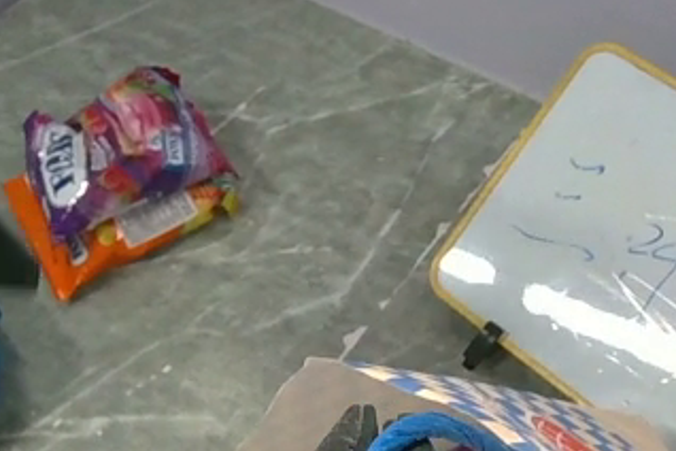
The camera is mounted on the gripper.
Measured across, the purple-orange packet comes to 0.13 meters.
